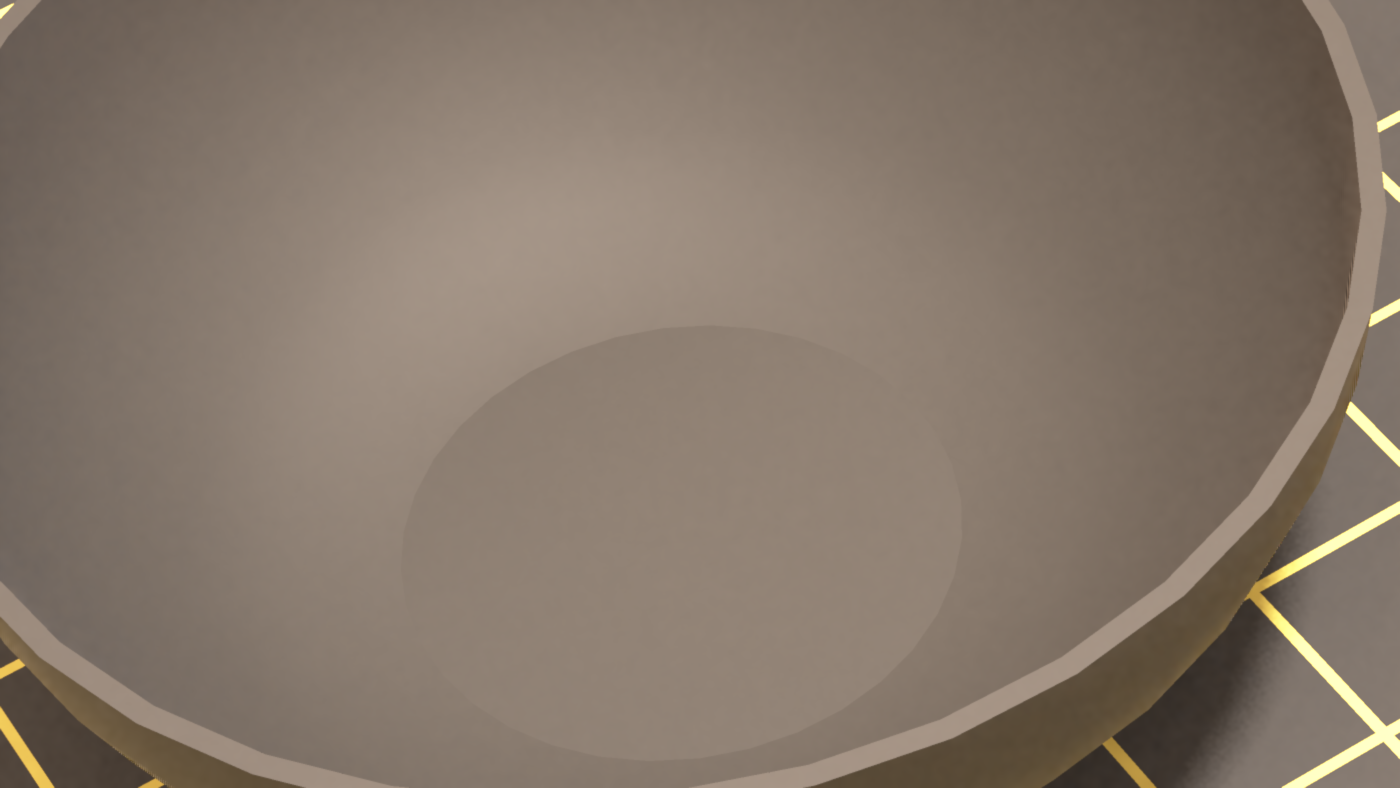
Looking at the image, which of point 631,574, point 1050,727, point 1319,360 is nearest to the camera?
point 1050,727

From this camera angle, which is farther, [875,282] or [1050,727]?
[875,282]

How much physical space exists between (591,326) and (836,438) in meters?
0.041

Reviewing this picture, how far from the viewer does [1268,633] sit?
0.626 metres

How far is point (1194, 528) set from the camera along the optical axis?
0.610m

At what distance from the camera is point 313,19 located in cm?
66.6

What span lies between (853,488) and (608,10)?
3.15 inches

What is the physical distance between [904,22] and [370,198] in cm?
7.8

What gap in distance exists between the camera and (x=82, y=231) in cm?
64.3

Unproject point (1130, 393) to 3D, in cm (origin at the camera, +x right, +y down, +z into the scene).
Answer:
(5.7, 0.0, 63.7)

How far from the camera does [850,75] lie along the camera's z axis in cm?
67.0

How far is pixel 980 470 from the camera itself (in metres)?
0.643

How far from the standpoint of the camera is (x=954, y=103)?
2.179 ft

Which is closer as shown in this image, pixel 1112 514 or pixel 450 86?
pixel 1112 514

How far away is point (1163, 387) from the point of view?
632 mm

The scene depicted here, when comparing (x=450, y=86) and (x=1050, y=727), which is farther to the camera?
(x=450, y=86)

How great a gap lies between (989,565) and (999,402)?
0.090 ft

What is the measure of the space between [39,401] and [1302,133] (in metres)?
0.167

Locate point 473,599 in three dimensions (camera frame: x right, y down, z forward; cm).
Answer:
(-3.0, 2.7, 63.9)

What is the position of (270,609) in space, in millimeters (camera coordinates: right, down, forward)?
(-56, 28, 635)

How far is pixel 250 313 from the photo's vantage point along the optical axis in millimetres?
659

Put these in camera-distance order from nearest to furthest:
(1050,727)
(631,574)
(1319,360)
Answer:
1. (1050,727)
2. (1319,360)
3. (631,574)

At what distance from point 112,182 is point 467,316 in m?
0.054
